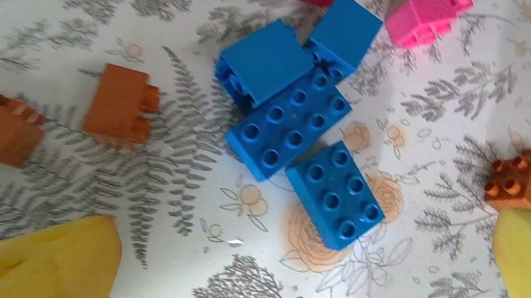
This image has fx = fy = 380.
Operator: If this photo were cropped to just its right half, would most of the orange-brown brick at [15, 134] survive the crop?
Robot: no
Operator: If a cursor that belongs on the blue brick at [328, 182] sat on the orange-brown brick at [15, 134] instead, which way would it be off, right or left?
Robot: left
